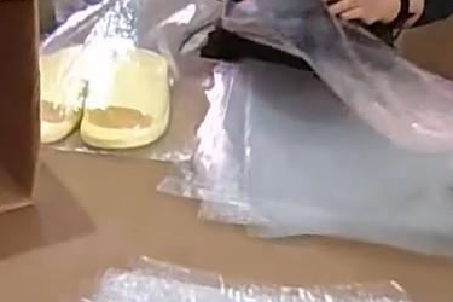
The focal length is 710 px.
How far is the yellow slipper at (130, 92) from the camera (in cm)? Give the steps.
Edges: (125, 50), (125, 149)
Real size across the view: about 13.5 cm
Apparent size = 149 - 50 = 99 px
Depth = focal length * real size / apparent size = 710 * 13.5 / 99 = 96.8 cm
